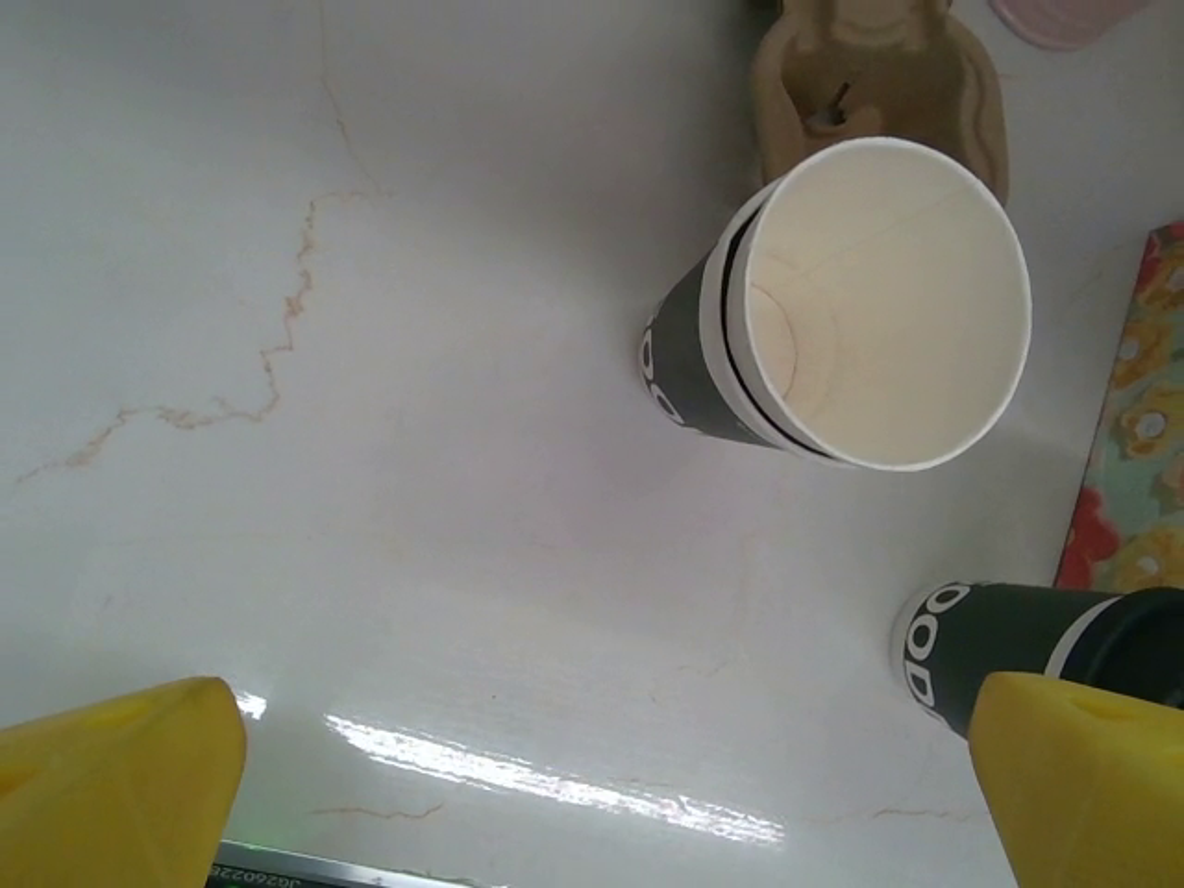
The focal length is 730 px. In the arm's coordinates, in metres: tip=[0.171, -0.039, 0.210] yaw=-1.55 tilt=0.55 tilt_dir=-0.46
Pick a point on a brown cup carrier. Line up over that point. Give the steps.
Brown cup carrier: pixel (844, 69)
Spot straight below the gripper: (466, 551)
Error right in the picture ≈ 0.148 m
Error up in the picture ≈ 0.190 m
Picture right, in the arm's axes = (cos(yaw), sin(yaw)) = (cos(-1.55), sin(-1.55)) = (0.021, -1.000)
Picture up, in the arm's axes = (-sin(yaw), cos(yaw)) = (1.000, 0.021)
Move = error right × picture right + error up × picture up = 0.148 × (0.021, -1.000) + 0.190 × (1.000, 0.021) = (0.193, -0.144) m
Target = tip + move = (0.171, -0.039) + (0.193, -0.144) = (0.364, -0.183) m
Length of the move = √(0.193² + (-0.144)²) = 0.241 m
Lined up before the move (within 0.02 m)? 0.241 ≥ 0.02, so no
